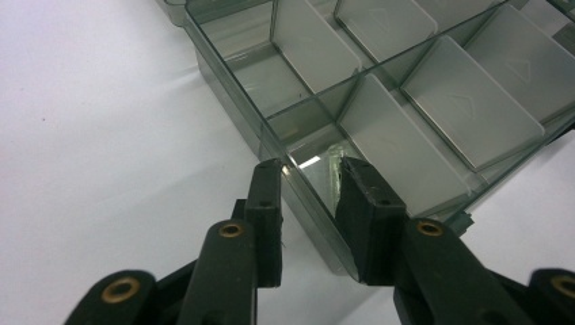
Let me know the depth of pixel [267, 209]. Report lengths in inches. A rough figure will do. 3
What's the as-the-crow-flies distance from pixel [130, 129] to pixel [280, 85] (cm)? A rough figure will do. 8
